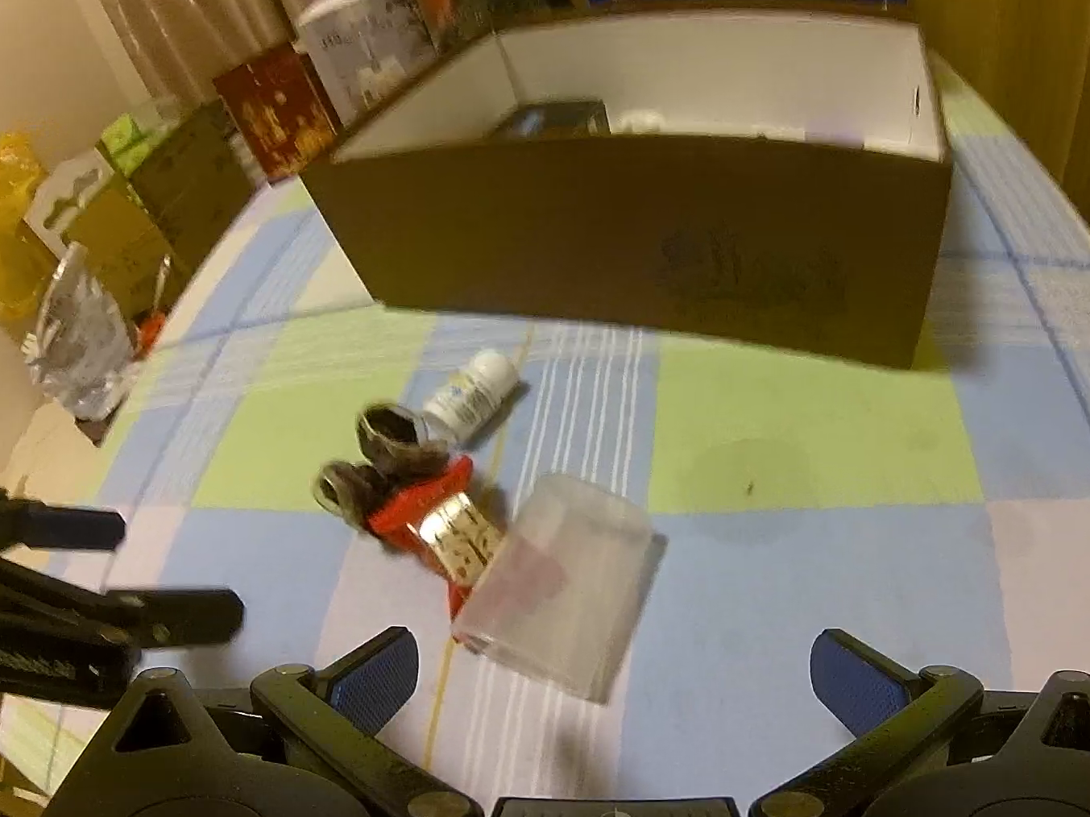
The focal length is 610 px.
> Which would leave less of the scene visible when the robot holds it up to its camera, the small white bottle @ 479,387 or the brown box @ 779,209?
The brown box
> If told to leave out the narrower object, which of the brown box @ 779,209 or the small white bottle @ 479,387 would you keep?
The brown box
